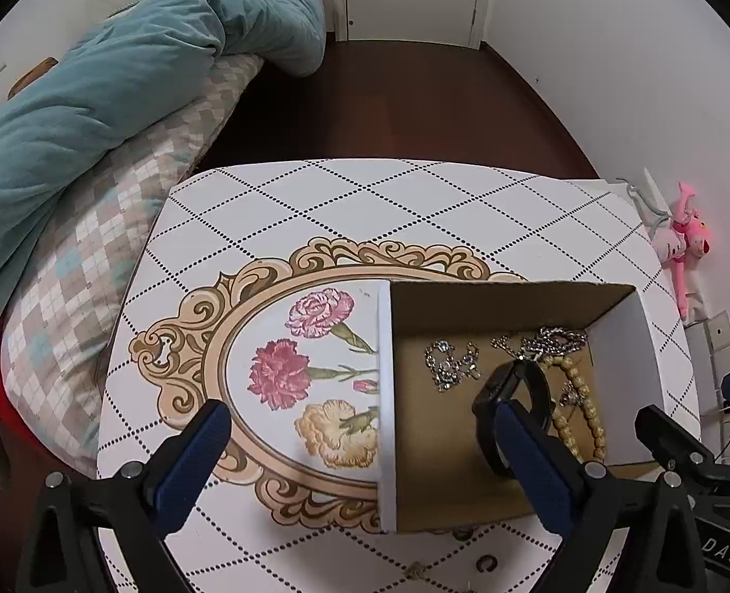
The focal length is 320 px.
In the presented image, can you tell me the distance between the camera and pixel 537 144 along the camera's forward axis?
1.05 m

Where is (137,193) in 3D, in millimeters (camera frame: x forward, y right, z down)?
(280, -254, -119)

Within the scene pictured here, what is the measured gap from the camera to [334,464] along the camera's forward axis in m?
0.18

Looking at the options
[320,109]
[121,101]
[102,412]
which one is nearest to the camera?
[102,412]

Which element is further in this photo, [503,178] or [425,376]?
[503,178]

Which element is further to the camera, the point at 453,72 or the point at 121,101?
the point at 453,72

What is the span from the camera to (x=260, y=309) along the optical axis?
228mm

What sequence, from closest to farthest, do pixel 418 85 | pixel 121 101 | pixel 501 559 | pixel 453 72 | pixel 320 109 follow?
pixel 501 559 < pixel 121 101 < pixel 320 109 < pixel 418 85 < pixel 453 72

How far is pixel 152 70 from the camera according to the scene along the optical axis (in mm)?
249

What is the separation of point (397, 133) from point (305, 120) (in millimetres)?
356

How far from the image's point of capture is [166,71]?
268 millimetres

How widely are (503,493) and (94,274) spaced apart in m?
0.39

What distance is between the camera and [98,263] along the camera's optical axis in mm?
235

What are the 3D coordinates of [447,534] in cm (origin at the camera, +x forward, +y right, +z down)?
(15.6, 5.3, 14.9)

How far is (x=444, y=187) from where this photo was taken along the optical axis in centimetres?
28.6

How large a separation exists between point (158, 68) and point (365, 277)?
1.199 ft

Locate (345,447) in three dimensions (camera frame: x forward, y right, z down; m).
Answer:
(0.185, -0.012, 0.094)

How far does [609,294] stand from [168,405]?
1.040 feet

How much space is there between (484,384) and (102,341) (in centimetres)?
33.3

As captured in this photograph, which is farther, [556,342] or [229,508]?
[556,342]

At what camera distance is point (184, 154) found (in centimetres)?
34.4

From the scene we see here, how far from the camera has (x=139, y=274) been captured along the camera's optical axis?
0.24 m

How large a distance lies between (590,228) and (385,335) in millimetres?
276
